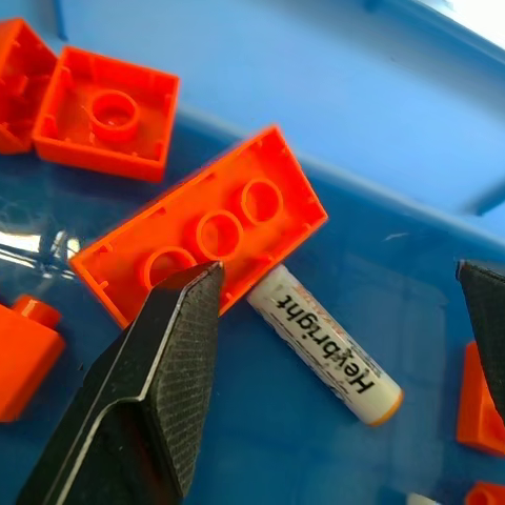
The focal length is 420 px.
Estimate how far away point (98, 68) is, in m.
0.109
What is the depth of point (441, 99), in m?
0.109
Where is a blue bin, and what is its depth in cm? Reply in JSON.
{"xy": [440, 158], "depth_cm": 12.8}
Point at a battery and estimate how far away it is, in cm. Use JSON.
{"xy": [283, 302], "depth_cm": 11.2}
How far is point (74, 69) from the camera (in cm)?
10.9
